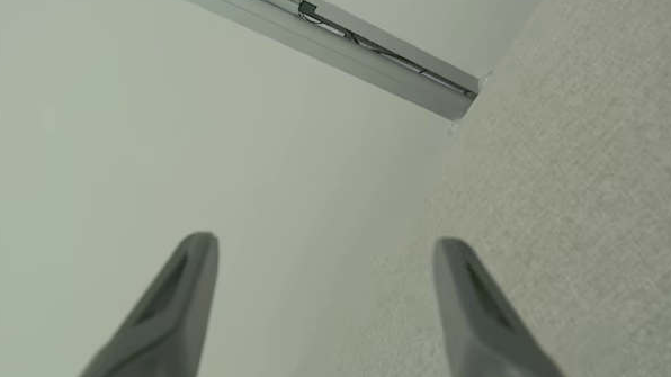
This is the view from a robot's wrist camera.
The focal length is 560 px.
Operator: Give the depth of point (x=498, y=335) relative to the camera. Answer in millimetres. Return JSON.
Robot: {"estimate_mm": 80}
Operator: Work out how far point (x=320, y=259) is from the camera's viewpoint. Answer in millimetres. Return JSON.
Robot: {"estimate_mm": 844}
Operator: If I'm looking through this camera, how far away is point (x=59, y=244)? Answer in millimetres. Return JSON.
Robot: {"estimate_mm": 830}
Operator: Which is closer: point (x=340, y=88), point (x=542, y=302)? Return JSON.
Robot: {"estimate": "point (x=542, y=302)"}
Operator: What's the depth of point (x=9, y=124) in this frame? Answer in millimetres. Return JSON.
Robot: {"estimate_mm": 726}
